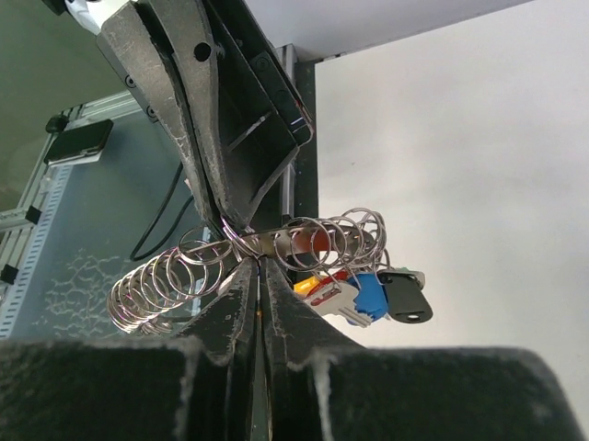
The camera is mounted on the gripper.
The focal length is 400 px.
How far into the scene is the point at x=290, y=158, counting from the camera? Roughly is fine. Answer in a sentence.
The distance from the camera to the point at x=290, y=158 is 20 centimeters.
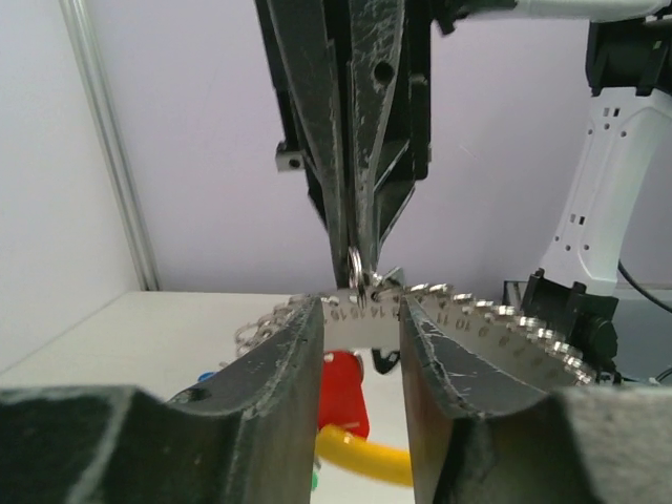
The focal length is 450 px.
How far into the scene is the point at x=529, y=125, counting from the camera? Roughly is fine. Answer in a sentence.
The distance from the camera to the point at x=529, y=125 is 70 centimeters.
